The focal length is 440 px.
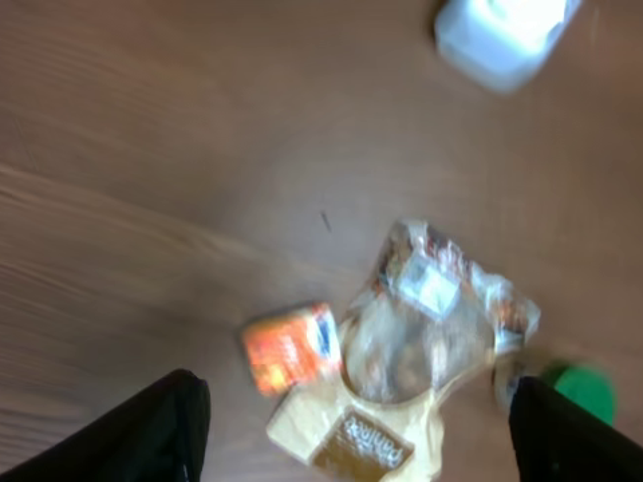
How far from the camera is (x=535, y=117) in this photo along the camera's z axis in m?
0.43

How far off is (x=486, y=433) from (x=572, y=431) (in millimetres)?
397

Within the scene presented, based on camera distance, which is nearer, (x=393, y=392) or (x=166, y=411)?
(x=166, y=411)

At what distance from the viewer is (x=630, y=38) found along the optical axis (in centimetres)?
44.9

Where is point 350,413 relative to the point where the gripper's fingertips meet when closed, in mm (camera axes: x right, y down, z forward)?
(17, 108, 263)

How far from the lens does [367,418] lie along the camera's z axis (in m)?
0.36

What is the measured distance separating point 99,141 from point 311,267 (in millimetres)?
198

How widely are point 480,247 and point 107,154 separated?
1.106ft

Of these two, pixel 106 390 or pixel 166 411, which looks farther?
pixel 106 390

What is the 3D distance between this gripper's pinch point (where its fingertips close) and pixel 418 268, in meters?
0.29

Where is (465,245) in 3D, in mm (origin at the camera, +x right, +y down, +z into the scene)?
(139, 5, 411)

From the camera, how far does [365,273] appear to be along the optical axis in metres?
0.39

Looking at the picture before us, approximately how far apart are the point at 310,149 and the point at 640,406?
446mm

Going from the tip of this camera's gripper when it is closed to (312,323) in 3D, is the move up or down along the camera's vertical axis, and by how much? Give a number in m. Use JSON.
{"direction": "down", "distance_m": 0.033}

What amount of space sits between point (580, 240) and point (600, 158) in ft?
0.30

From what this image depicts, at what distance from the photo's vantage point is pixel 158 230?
14.39 inches

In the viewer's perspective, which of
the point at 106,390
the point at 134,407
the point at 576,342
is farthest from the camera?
the point at 576,342

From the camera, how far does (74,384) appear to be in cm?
35.4

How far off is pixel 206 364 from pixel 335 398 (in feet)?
0.36

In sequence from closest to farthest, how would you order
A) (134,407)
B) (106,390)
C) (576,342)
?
(134,407) → (106,390) → (576,342)

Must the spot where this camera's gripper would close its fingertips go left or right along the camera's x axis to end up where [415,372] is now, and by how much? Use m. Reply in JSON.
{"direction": "right", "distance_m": 0.074}

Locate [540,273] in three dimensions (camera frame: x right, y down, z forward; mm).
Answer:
(222, 33, 424)

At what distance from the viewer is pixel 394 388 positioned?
1.191 ft

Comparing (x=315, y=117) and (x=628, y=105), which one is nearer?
(x=315, y=117)

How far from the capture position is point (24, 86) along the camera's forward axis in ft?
1.15

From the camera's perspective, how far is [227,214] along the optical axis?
37.4cm

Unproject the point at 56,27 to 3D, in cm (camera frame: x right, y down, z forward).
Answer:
(-20.6, -16.8, 35.6)
